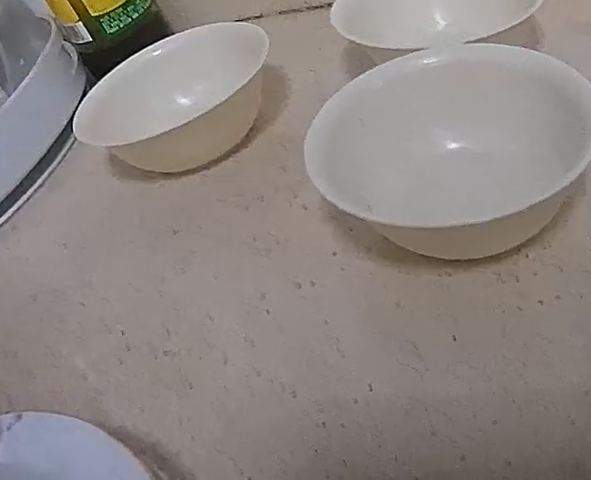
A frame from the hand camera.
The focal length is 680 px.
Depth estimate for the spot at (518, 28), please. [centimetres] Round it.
30
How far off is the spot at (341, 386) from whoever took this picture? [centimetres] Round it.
24
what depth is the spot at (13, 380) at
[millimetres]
295
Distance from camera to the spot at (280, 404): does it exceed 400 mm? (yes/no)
No.
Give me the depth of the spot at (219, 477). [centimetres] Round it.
22
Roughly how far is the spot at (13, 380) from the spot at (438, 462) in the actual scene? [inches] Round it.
8
